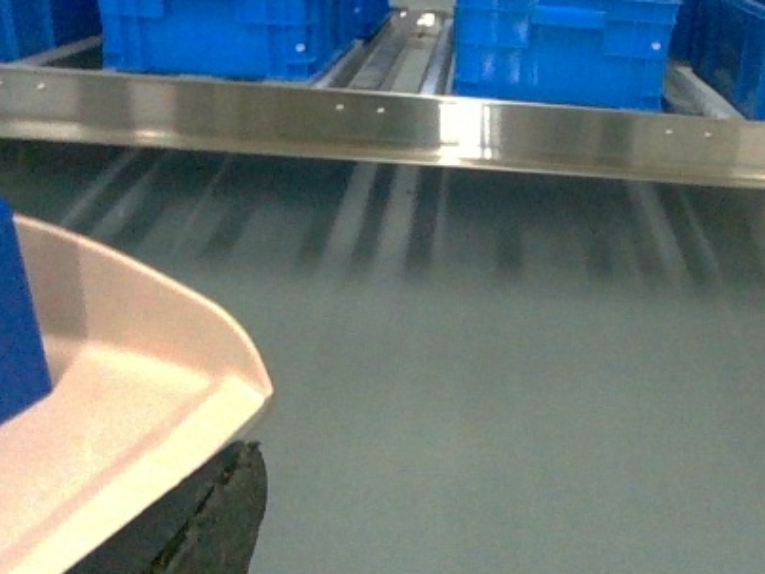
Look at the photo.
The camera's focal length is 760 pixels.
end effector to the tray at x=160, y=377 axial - 14.9 cm
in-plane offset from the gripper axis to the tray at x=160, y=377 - left: 14.0 cm and down: 11.0 cm
